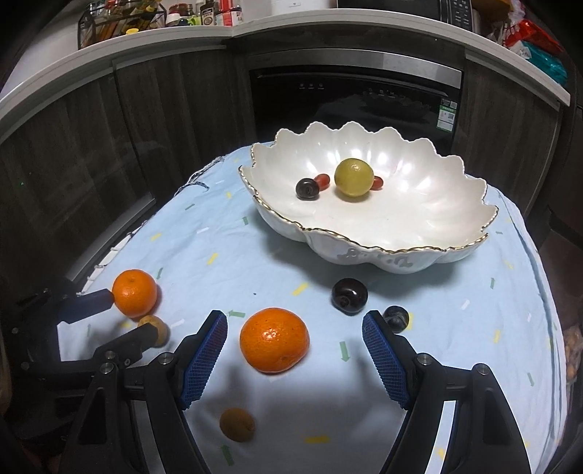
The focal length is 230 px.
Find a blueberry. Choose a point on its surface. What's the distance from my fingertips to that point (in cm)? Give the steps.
Where the fingertips would meet: pixel (296, 312), depth ≈ 12.9 cm
Blueberry: pixel (306, 188), depth ≈ 25.0 cm
Forward = object depth - fingertip depth = 25.0 - 12.9 = 12.1 cm
Right of the fingertips ≈ 1.2 cm
Down from the fingertips ≈ -10.8 cm
Total distance = sqrt(forward^2 + right^2 + down^2) = sqrt(12.1^2 + 1.2^2 + (-10.8)^2) = 16.3 cm
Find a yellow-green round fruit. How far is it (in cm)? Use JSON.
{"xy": [353, 177], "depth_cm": 23.5}
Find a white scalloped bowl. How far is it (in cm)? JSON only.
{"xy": [430, 214], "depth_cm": 23.3}
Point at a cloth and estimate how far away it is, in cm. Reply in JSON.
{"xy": [327, 415], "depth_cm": 11.3}
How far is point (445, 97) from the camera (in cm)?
34.2
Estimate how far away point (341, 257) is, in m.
0.153
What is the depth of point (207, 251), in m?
0.219
